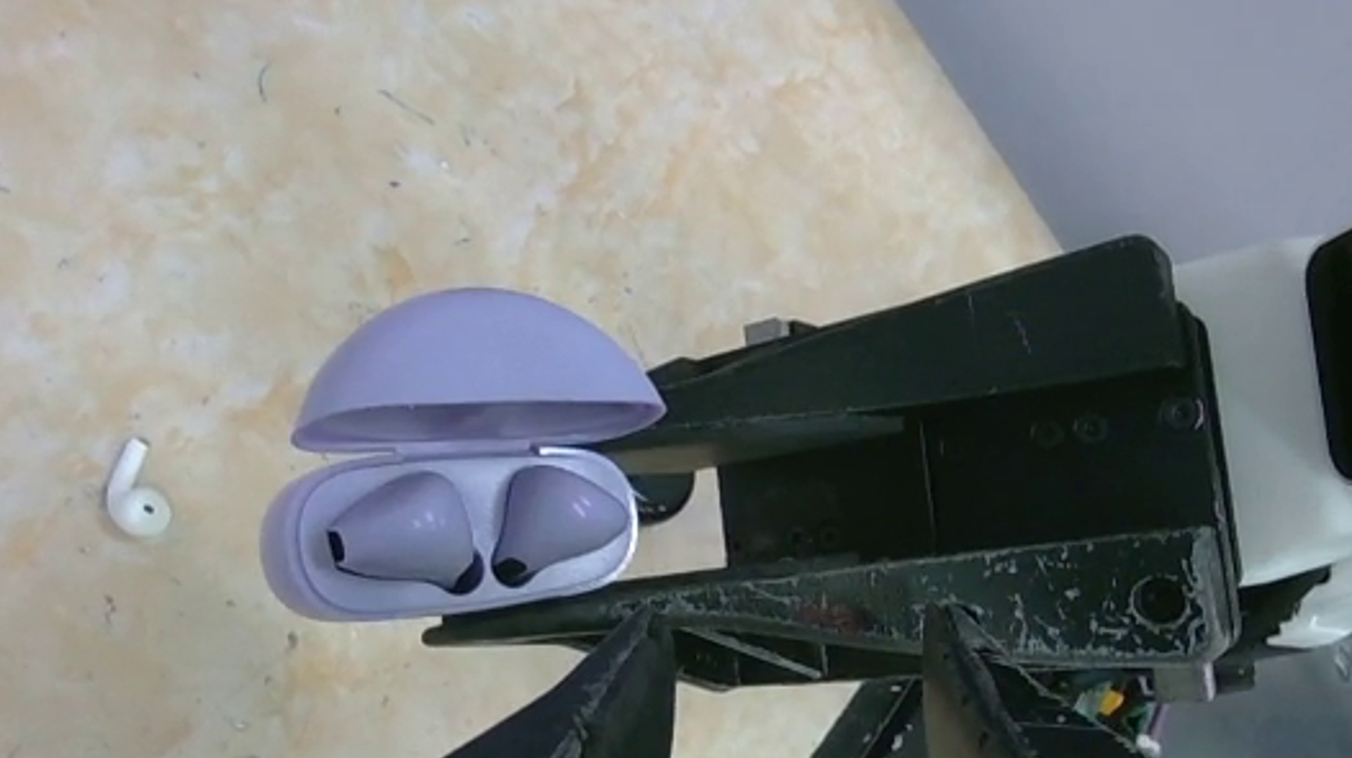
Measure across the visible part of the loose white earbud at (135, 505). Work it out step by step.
Real size ≈ 3.0 cm
Edges: (118, 453), (147, 538)
Size in the image = √((147 − 118)² + (538 − 453)²) = 90 px
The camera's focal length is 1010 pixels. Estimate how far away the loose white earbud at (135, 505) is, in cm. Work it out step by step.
Distance from the camera = focal length × real size ÷ size in the image = 1010 × 3.0 ÷ 90 = 33.7 cm
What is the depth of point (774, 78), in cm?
57.2
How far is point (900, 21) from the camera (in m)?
0.666
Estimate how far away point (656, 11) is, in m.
0.529
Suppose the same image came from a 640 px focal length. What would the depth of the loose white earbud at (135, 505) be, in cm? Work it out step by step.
Distance from the camera = focal length × real size ÷ size in the image = 640 × 3.0 ÷ 90 = 21.3 cm
